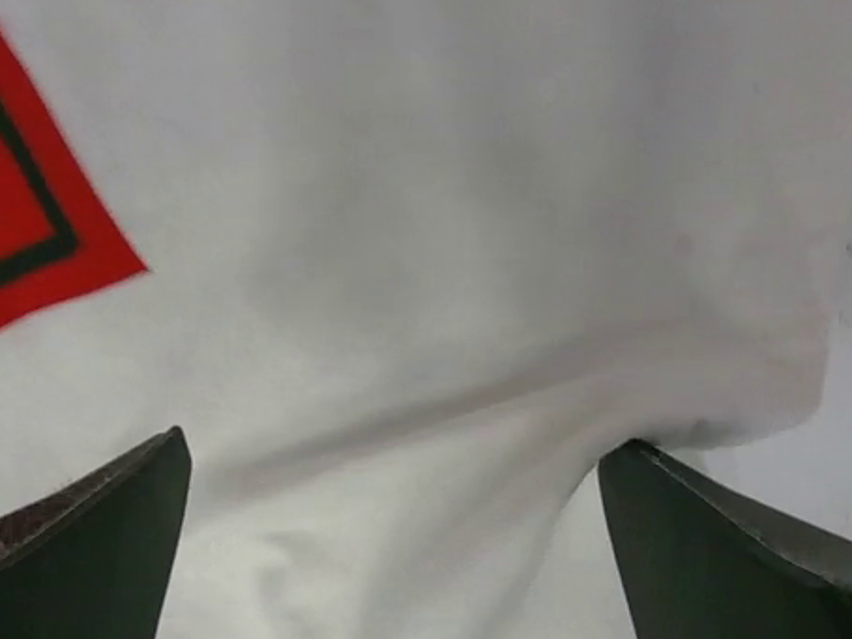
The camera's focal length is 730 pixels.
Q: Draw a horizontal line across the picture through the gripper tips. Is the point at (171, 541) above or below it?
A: below
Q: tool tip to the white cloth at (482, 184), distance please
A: ~0.060 metres
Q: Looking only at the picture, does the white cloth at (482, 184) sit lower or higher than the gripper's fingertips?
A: higher
